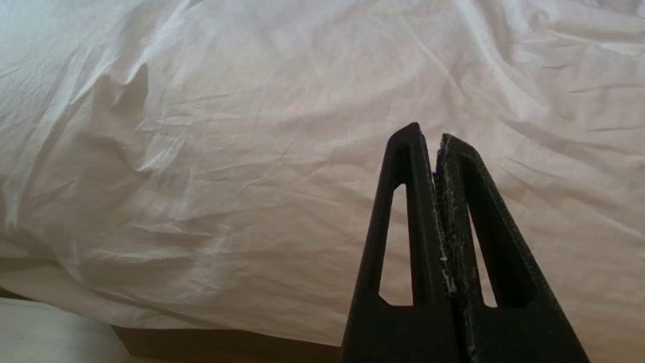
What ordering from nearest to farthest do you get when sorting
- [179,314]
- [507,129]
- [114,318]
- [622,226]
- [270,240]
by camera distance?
[622,226], [507,129], [270,240], [179,314], [114,318]

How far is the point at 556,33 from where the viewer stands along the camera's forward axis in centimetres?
43.1

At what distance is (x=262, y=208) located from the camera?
0.422 metres

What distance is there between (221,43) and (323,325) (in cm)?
25.9

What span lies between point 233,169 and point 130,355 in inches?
23.65

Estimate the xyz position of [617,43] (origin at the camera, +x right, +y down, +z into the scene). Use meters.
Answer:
(0.252, -0.118, 0.413)

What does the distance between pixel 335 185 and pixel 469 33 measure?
7.19 inches

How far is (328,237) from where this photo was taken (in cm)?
41.0

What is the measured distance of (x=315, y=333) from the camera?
488mm

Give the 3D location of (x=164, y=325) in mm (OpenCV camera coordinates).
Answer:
(-168, 156, 594)

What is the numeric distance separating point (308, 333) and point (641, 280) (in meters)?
0.288

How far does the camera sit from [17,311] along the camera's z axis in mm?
988

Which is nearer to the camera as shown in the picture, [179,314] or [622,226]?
[622,226]

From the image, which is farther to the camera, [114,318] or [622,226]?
[114,318]

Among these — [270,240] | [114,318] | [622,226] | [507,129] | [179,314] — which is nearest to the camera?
[622,226]

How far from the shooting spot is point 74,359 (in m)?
0.908

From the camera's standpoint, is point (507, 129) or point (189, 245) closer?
point (507, 129)

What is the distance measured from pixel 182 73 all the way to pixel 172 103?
0.026 meters

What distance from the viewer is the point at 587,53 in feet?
1.345

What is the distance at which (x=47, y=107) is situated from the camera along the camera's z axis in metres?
0.456

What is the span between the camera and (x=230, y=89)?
0.421 m

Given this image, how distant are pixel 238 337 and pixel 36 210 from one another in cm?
35.8

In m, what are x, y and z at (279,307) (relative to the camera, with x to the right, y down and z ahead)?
(-0.037, 0.113, 0.475)
